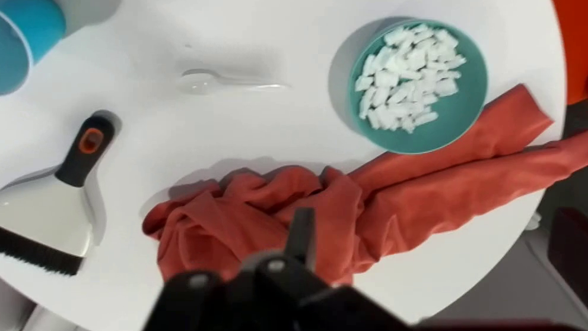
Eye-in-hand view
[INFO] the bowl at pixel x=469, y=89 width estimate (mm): 184
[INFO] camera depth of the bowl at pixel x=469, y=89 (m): 0.564
